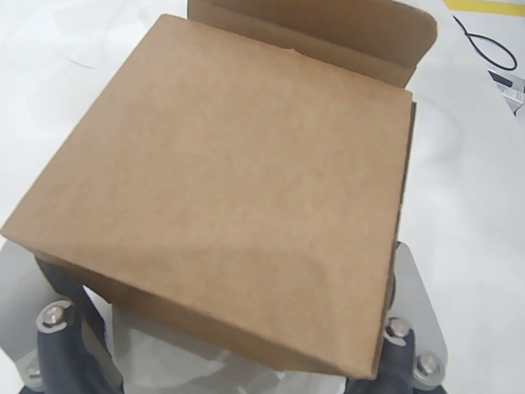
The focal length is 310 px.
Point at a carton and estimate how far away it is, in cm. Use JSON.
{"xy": [226, 196], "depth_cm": 8.3}
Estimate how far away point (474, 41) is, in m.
1.183
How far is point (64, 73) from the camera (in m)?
0.187
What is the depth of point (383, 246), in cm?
8.1
